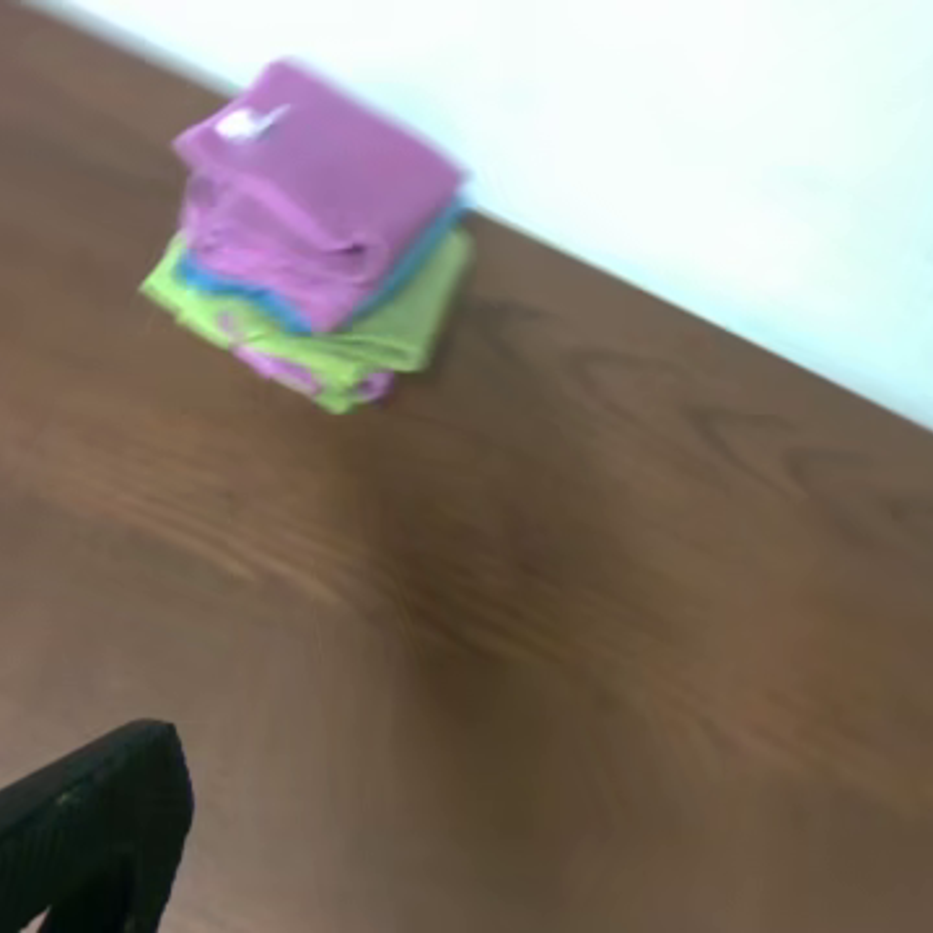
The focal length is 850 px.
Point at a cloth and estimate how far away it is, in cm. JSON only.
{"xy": [320, 190], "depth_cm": 47.5}
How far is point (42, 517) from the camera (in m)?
0.473
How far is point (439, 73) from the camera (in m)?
0.639
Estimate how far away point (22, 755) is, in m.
0.423
